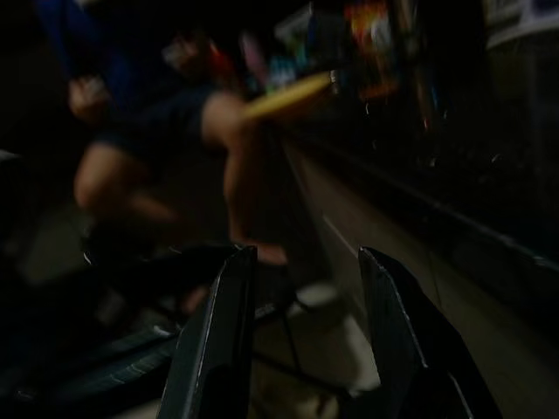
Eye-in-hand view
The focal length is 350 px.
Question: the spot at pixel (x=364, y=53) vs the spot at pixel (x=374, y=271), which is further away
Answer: My answer is the spot at pixel (x=364, y=53).

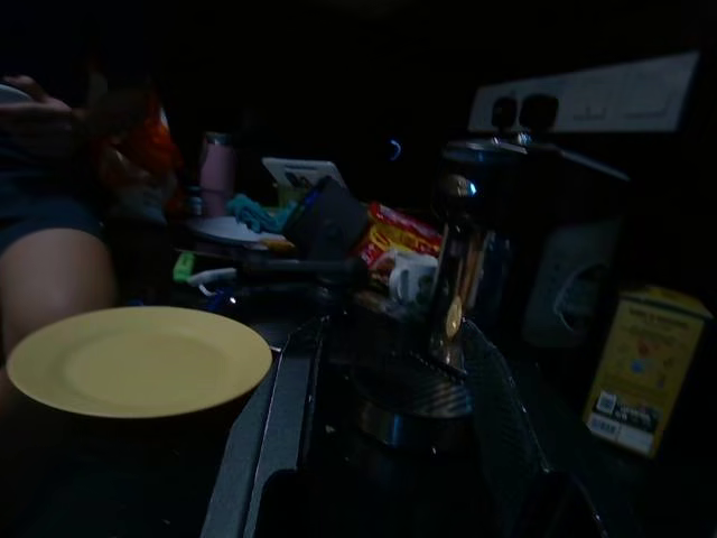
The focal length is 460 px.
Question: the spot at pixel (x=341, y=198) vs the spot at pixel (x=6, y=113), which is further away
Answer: My answer is the spot at pixel (x=341, y=198).

